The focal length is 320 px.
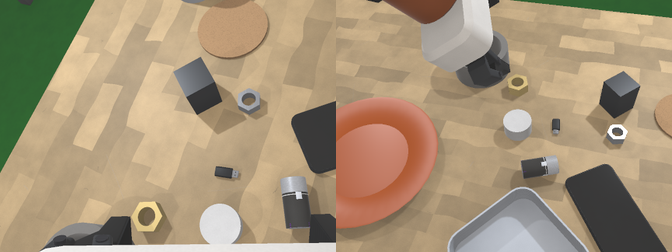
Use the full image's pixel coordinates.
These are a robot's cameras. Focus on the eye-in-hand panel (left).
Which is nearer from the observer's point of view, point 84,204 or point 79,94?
point 84,204

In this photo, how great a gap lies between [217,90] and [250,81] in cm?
5.4

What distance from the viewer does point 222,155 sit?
1.208ft

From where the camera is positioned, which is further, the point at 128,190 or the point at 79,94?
the point at 79,94

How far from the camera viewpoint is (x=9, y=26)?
1.910 metres

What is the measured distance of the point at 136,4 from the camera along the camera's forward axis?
19.55 inches

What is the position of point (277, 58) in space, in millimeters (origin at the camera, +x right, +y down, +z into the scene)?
(138, -85, 389)

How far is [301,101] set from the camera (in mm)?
360

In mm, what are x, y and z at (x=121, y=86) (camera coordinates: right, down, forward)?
(-64, -55, 450)

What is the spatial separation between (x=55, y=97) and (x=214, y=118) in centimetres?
24.1

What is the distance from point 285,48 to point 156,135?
0.198 m

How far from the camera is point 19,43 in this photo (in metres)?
1.830

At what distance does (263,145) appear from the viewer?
14.04 inches

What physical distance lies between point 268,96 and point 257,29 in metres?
0.098

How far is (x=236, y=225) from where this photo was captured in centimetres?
31.4

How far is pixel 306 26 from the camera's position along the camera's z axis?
39.2 centimetres

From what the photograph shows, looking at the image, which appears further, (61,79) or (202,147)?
(61,79)
